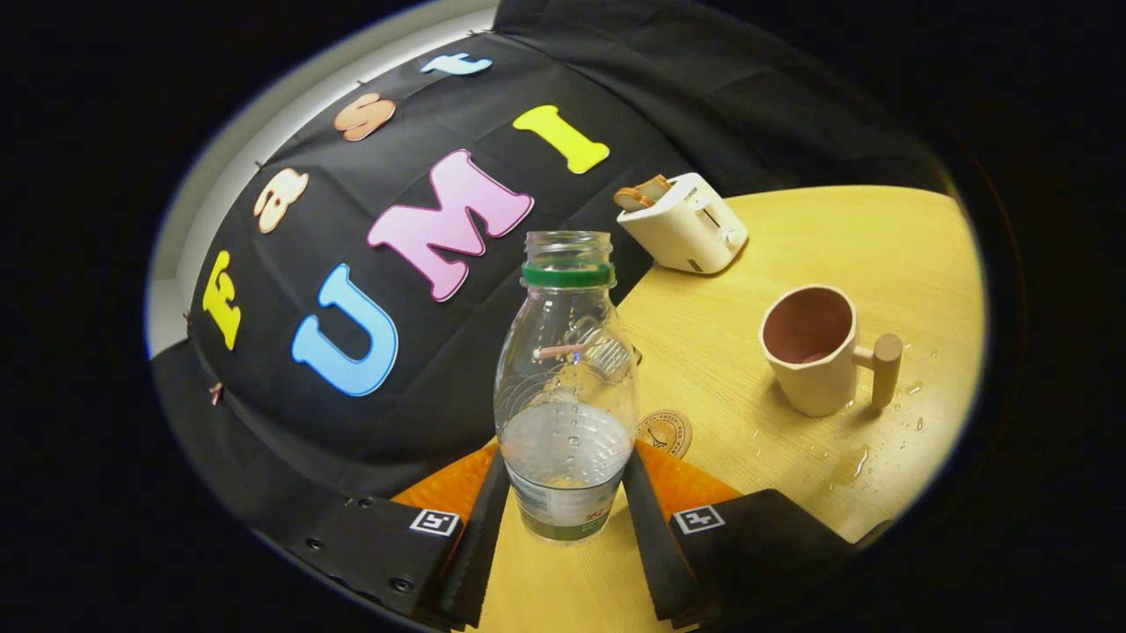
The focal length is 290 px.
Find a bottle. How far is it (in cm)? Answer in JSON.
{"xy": [565, 389], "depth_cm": 9.2}
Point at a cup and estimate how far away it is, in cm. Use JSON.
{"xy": [807, 332], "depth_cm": 18.7}
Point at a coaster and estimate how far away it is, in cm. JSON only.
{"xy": [666, 427], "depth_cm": 30.9}
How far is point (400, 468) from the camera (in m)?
0.635
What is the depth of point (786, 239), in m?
0.362
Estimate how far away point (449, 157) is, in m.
0.580
